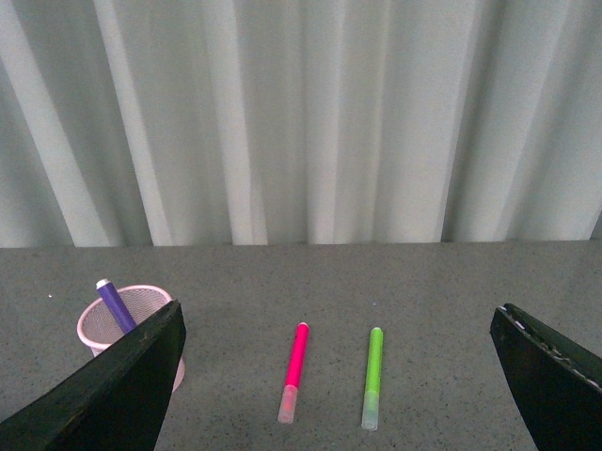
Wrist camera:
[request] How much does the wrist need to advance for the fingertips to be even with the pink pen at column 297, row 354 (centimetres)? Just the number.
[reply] 22.9
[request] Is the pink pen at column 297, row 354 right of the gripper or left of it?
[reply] left
